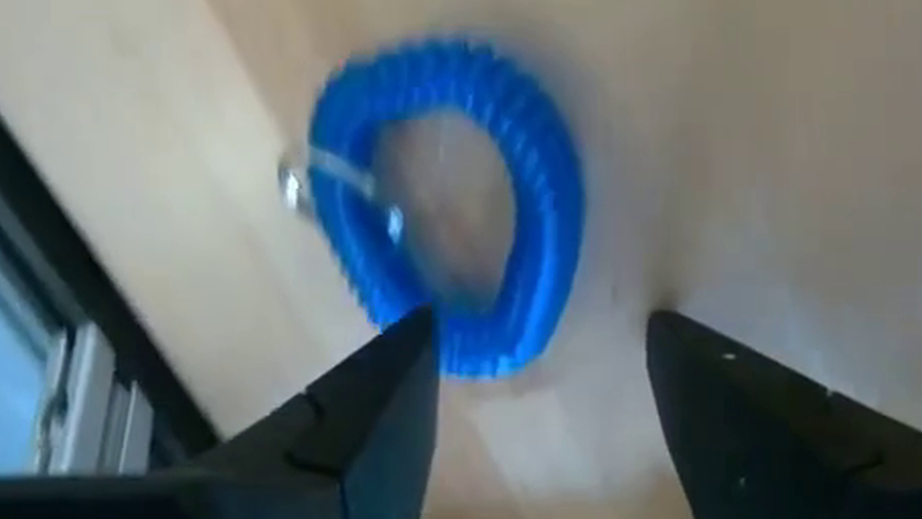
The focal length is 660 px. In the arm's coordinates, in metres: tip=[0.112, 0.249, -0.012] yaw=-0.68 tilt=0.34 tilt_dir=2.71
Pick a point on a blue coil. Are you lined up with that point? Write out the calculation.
Blue coil: pixel (458, 199)
Going straight down, the gripper lands at: (557, 336)
Offset right in the image ≈ -0.018 m
Offset up in the image ≈ 0.022 m
Image right, in the arm's axes = (cos(yaw), sin(yaw)) = (cos(-0.68), sin(-0.68)) = (0.778, -0.629)
Image up, in the arm's axes = (-sin(yaw), cos(yaw)) = (0.629, 0.778)
Move = offset right * image right + offset up * image up = -0.018 * (0.778, -0.629) + 0.022 * (0.629, 0.778) = (0.000, 0.028) m
Goal = tip + move = (0.112, 0.249) + (0.000, 0.028) = (0.112, 0.277) m
Distance to move = sqrt(0.000^2 + 0.028^2) = 0.028 m
Lined up (within 0.02 m)? 0.028 >= 0.02, so no
